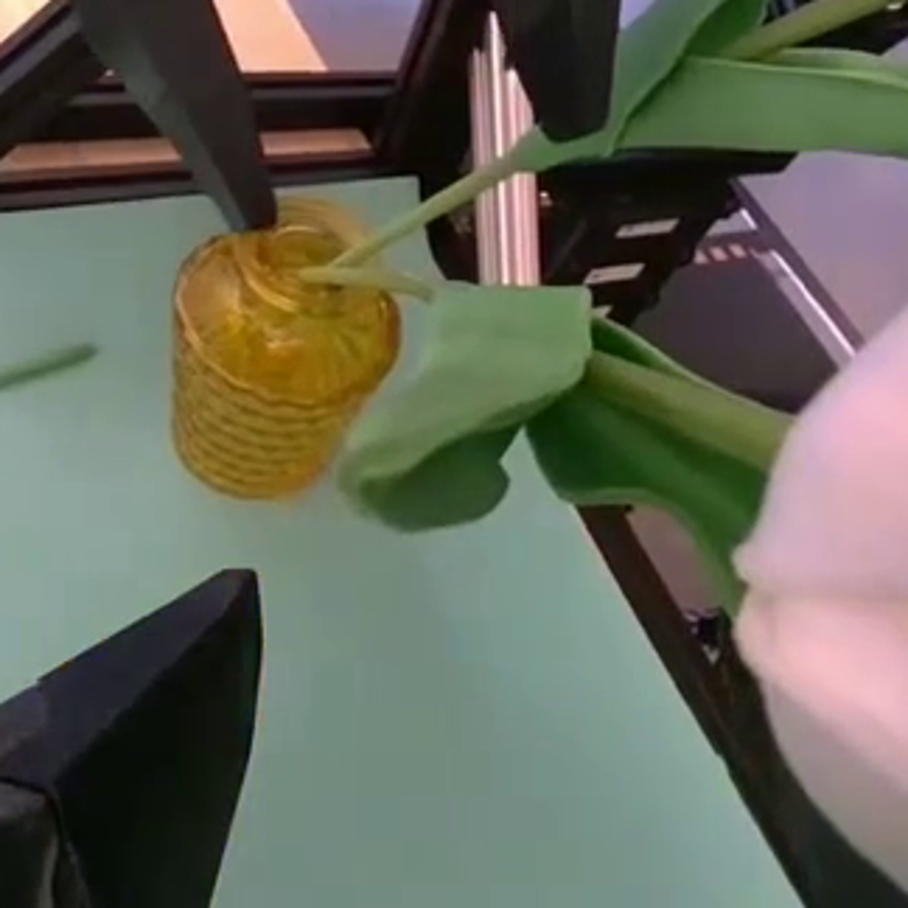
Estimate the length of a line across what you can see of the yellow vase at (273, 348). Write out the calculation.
Real span ≈ 7.0 cm
Edges: (172, 348), (399, 348)
Span in pixels = 399 − 172 = 227 px
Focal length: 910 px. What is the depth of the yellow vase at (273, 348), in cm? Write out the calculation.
Distance from the camera = focal length × real span / span in pixels = 910 × 7.0 / 227 = 28.1 cm
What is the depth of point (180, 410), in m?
0.301
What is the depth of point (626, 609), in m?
0.356
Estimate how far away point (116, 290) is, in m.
0.348
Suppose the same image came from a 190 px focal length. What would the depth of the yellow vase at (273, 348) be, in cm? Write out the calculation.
Distance from the camera = focal length × real span / span in pixels = 190 × 7.0 / 227 = 5.9 cm
